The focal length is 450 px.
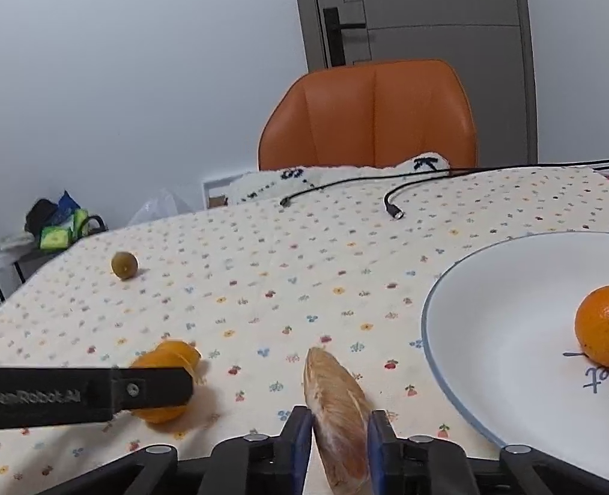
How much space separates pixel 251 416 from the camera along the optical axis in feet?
0.699

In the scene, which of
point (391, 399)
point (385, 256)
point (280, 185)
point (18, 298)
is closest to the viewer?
point (391, 399)

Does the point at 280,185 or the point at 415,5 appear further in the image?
the point at 415,5

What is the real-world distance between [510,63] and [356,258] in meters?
1.639

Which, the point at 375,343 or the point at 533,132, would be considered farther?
the point at 533,132

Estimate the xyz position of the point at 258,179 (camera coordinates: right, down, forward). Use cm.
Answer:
(-10.0, -14.9, 96.5)

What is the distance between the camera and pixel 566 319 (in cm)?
22.2

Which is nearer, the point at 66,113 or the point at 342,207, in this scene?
the point at 342,207

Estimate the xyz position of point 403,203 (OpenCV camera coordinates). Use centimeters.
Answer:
(10.6, -4.8, 47.8)

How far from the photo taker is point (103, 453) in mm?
202

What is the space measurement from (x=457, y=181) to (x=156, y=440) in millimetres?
456

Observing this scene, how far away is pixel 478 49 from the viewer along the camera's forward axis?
5.160ft

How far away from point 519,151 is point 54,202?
2.094 m

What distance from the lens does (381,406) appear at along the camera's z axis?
20.4 cm

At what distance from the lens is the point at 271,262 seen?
0.389 metres

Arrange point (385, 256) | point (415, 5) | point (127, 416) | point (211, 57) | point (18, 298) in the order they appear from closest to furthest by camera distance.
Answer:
point (127, 416), point (385, 256), point (18, 298), point (415, 5), point (211, 57)

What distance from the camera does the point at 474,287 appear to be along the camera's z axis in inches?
9.11

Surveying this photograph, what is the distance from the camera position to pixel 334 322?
28.0 cm

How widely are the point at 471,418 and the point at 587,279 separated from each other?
6.32 inches

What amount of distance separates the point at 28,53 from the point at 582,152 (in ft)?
7.515

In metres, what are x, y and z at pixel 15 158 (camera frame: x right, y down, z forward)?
(-1.394, -0.477, 1.820)

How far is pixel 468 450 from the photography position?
0.166 meters

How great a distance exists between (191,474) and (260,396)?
0.147 metres
